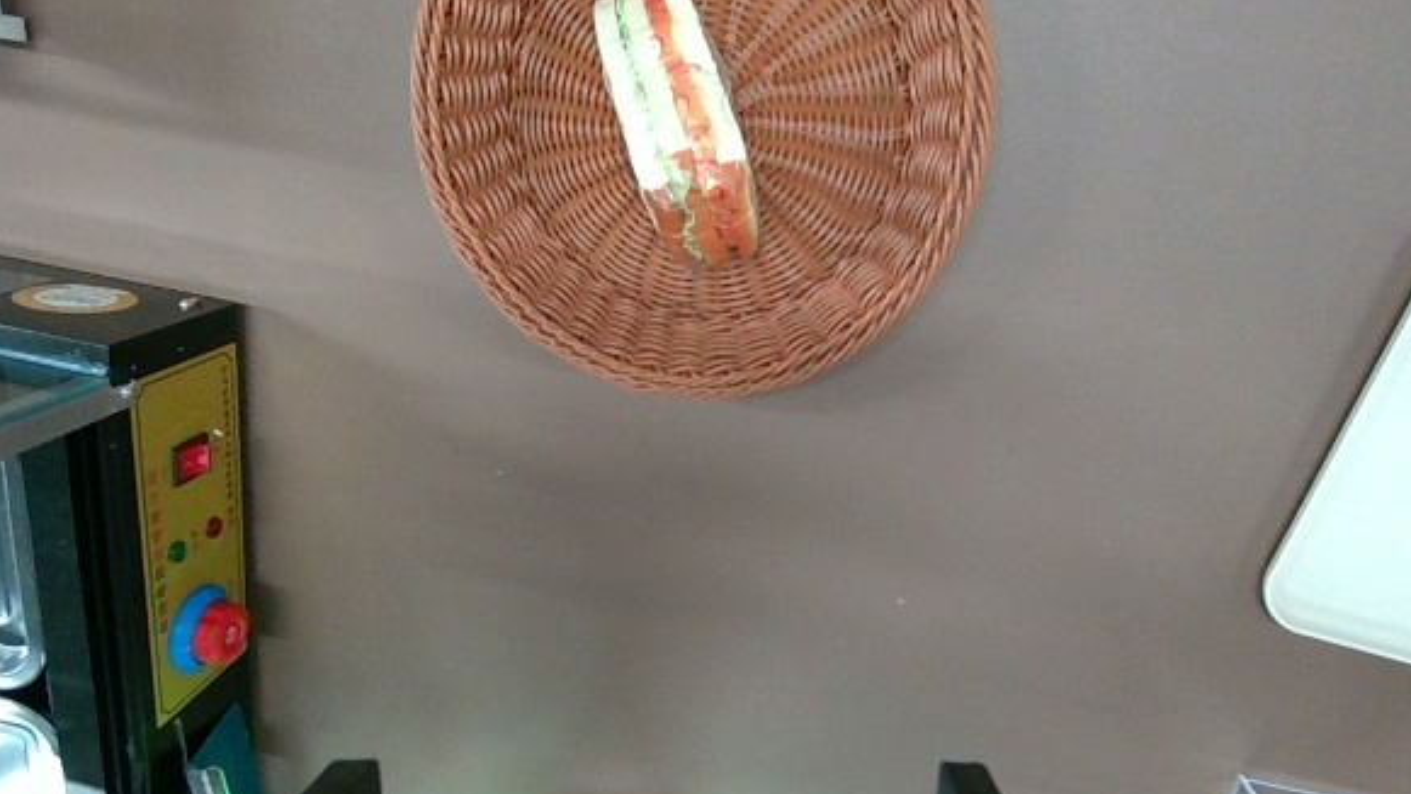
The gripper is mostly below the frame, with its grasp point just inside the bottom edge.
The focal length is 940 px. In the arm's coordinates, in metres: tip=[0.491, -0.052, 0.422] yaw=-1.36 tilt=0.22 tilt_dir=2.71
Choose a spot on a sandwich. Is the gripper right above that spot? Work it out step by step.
Sandwich: at (676, 110)
Going straight down, the gripper lands at: (802, 338)
Offset right in the image ~ -0.053 m
Offset up in the image ~ 0.117 m
Image right, in the arm's axes = (cos(yaw), sin(yaw)) = (cos(-1.36), sin(-1.36)) = (0.209, -0.978)
Image up, in the arm's axes = (-sin(yaw), cos(yaw)) = (0.978, 0.209)
Move = offset right * image right + offset up * image up = -0.053 * (0.209, -0.978) + 0.117 * (0.978, 0.209) = (0.103, 0.076) m
New position = tip + move = (0.491, -0.052) + (0.103, 0.076) = (0.594, 0.024) m
Distance to move = sqrt(0.103**2 + 0.076**2) = 0.128 m
Lined up (within 0.02 m)? 0.128 >= 0.02, so no
